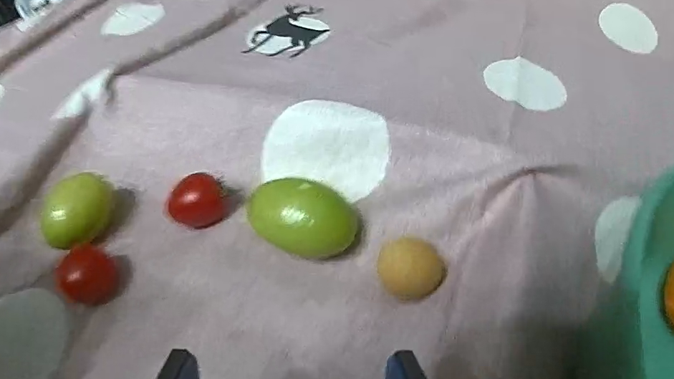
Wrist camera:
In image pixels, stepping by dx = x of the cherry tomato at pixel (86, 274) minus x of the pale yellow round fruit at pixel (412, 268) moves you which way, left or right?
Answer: left
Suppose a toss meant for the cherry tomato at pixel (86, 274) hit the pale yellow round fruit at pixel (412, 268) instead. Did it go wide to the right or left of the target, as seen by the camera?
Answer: right
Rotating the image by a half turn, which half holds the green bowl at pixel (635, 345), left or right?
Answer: left
